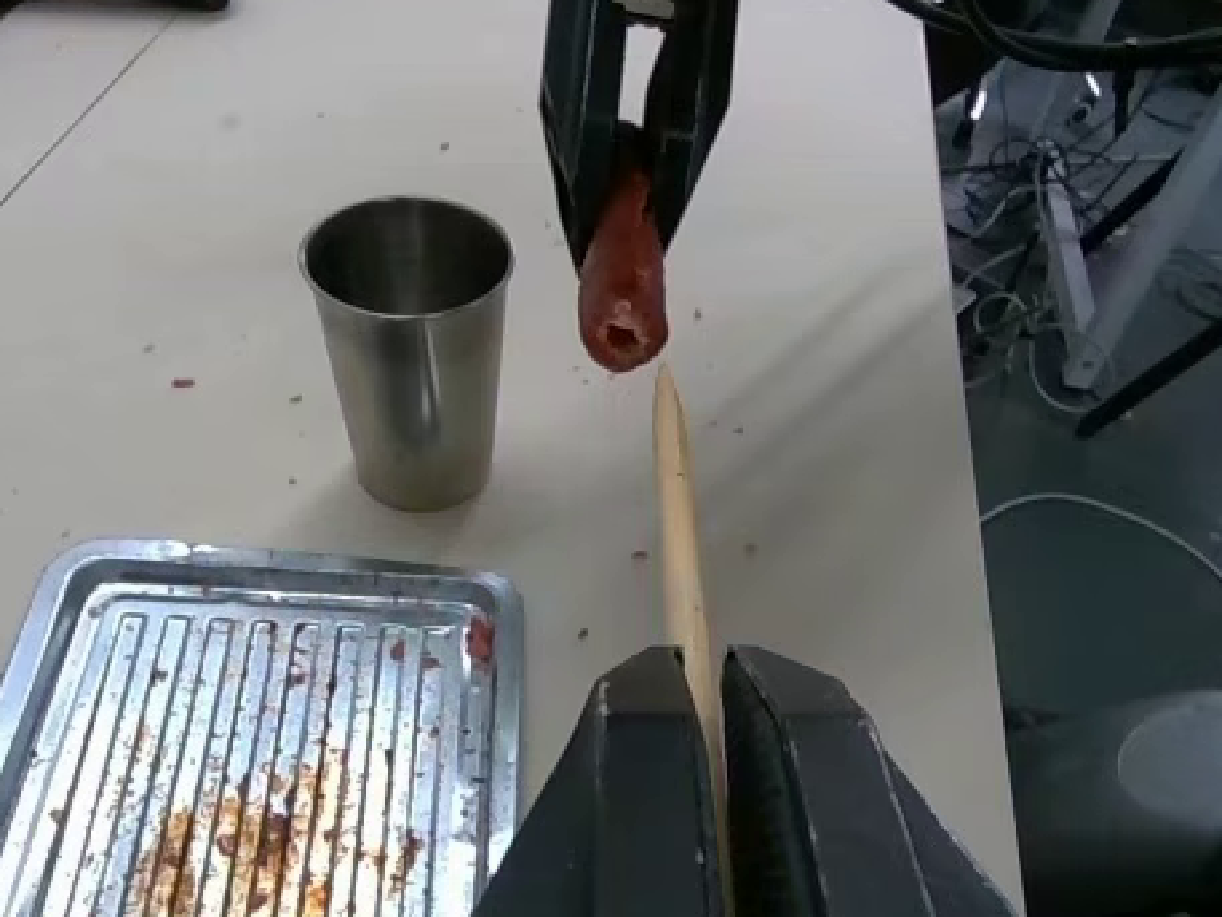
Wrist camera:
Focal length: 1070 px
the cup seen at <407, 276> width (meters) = 0.049
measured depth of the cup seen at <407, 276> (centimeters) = 33.1
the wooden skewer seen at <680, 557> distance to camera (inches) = 4.8
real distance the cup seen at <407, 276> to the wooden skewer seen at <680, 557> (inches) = 9.5
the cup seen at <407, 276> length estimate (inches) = 3.7
